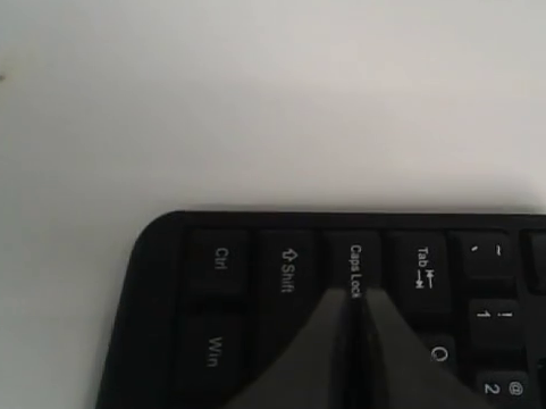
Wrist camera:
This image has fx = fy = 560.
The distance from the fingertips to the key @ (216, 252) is 5.5 centimetres.
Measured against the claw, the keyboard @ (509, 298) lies right.
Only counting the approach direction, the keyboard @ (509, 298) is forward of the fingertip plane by 3.5 centimetres.
